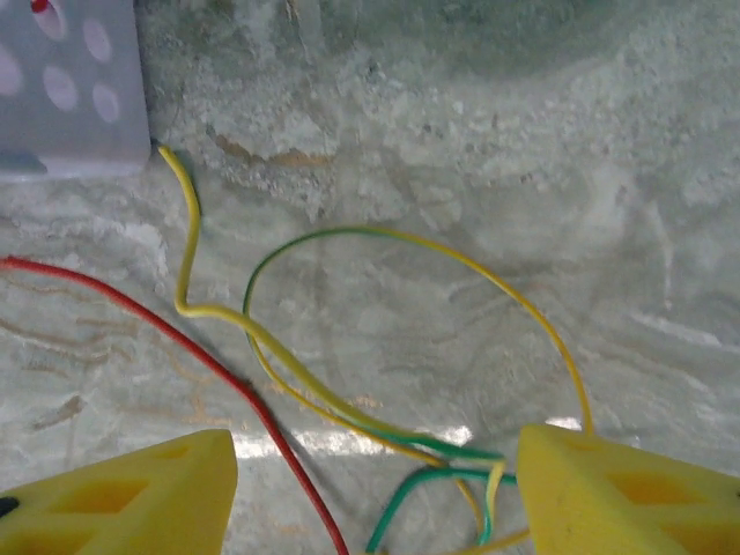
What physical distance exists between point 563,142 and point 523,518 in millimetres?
116

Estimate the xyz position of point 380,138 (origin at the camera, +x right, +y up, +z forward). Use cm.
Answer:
(0.3, 4.0, 12.9)

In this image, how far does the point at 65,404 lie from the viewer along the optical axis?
0.157 metres

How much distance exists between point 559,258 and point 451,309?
0.111 feet

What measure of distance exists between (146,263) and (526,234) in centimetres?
11.8

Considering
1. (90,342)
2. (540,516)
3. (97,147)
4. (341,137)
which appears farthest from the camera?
(90,342)

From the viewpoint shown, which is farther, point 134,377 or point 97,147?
point 134,377

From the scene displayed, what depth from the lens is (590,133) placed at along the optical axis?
0.122 m

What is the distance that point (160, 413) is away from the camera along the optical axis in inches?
6.01

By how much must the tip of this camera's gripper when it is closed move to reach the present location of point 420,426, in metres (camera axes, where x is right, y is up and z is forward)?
(0.014, -0.011, 0.049)

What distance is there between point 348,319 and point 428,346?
0.084ft

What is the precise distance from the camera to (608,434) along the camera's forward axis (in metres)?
0.135

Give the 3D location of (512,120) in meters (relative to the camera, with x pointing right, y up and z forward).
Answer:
(0.039, 0.043, 0.124)

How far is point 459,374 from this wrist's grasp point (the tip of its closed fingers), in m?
0.052

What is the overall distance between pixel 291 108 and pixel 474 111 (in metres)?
0.052

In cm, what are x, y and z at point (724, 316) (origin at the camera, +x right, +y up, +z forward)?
(9.9, -1.1, 12.6)

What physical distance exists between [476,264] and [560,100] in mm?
50

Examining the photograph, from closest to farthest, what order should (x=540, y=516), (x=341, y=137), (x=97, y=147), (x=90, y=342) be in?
(x=540, y=516) < (x=97, y=147) < (x=341, y=137) < (x=90, y=342)

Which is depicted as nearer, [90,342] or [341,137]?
[341,137]

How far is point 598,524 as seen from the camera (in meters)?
0.063

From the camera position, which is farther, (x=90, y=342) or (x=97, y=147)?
(x=90, y=342)

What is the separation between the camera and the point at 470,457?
0.464 ft

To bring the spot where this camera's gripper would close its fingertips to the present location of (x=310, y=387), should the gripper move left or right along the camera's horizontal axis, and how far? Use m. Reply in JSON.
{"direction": "left", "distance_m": 0.020}

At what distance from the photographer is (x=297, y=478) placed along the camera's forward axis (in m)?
0.150

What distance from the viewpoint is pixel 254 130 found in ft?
0.435

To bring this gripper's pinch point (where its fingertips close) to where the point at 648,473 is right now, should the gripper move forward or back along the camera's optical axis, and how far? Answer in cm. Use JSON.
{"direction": "back", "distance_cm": 2.2}

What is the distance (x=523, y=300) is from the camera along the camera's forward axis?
0.431 ft
